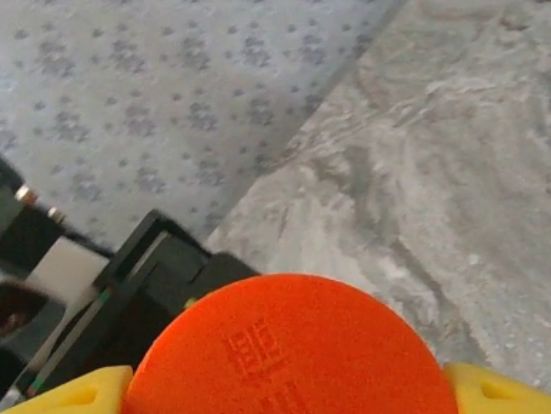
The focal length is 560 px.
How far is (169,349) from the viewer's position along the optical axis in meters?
0.076

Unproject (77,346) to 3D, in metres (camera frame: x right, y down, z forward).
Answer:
(-0.064, 0.045, 0.181)

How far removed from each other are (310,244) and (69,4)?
0.403 meters

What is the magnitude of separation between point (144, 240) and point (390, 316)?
13.6 centimetres

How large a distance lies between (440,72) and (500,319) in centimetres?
31.0

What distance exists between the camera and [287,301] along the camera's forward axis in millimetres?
77

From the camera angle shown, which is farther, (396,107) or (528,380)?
(396,107)

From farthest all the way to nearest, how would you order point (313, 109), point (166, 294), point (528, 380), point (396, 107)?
point (313, 109), point (396, 107), point (528, 380), point (166, 294)

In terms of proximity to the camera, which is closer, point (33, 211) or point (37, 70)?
point (33, 211)

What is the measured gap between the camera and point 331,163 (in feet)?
2.226

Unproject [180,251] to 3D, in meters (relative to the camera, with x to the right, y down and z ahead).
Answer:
(-0.031, 0.015, 0.184)

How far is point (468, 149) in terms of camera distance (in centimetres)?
53.6

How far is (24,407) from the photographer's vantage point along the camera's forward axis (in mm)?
77

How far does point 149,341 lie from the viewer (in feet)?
0.620

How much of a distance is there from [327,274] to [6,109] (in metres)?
0.438

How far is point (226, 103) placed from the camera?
783mm

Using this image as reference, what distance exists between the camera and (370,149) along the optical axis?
639 millimetres

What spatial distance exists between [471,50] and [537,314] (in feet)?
1.051

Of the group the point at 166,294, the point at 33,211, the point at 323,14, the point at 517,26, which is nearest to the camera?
the point at 33,211

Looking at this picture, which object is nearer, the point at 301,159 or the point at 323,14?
the point at 301,159

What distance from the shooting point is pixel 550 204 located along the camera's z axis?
1.464ft

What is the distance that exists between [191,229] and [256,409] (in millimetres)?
783

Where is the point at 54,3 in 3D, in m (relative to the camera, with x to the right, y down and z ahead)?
(-0.261, -0.240, 0.650)
